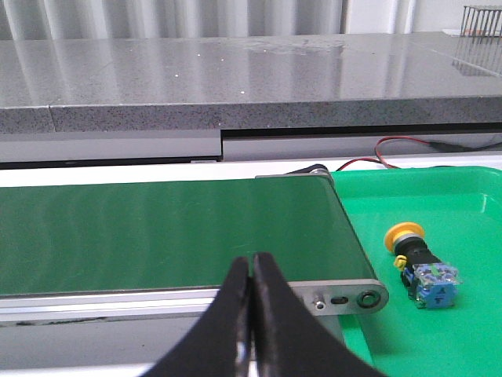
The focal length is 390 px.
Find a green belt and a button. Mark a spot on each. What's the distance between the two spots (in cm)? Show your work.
Green belt: at (165, 236), depth ≈ 30.9 cm
Button: at (417, 263), depth ≈ 33.1 cm
Difference in the image plane ≈ 21.1 cm
Depth difference = 33.1 - 30.9 = 2.2 cm
Straight-line distance = √(difference in the image plane² + depth difference²) = √(21.1² + 2.2²) = 21.2 cm
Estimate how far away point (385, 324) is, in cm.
31.1
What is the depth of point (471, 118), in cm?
55.1
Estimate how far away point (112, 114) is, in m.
0.52
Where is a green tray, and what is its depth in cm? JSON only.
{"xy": [471, 331], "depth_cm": 30.3}
